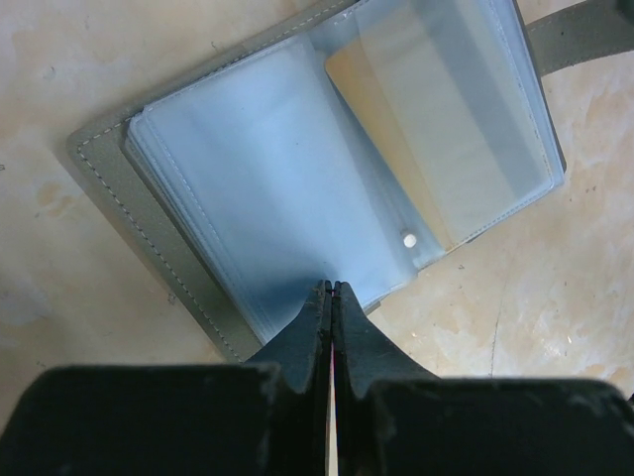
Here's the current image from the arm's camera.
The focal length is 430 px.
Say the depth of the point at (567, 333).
22 cm
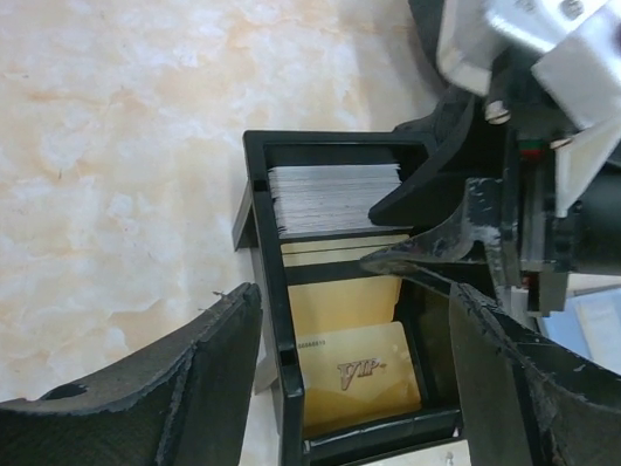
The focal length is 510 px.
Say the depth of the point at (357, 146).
30 cm
